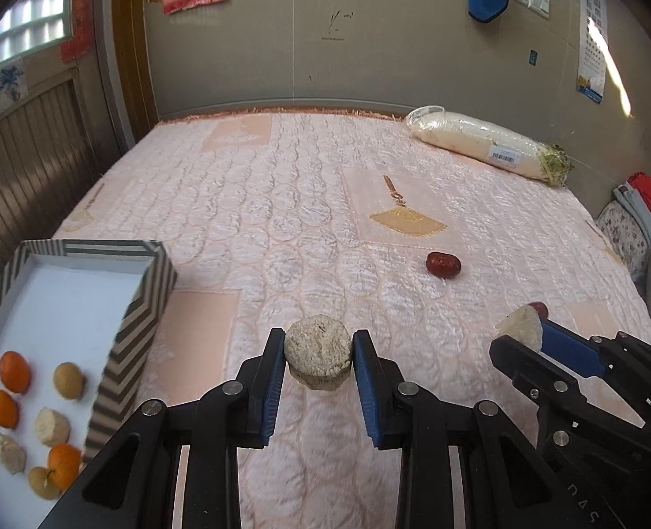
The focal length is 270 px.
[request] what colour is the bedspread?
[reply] it's a pale pink.
[request] What distance separates the surface at (354, 497) from the surface at (345, 363)?
[reply] About 0.077 meters.
[request] What's the distance from my viewpoint to the surface at (354, 497)?
[reply] About 0.098 meters.
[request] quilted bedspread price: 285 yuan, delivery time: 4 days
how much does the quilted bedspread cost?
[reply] the quilted bedspread costs 285 yuan.
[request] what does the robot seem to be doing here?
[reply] it looks like it's picking up food items from the bed and sorting them into the tray.
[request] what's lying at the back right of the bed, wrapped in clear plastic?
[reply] a long white radish
[request] Depth-wise, the box at (136, 339) or the surface at (275, 108): which comes first?
[reply] The box at (136, 339).
[request] Kindly provide the distance between the box at (136, 339) and the surface at (316, 342).
[reply] About 0.110 meters.
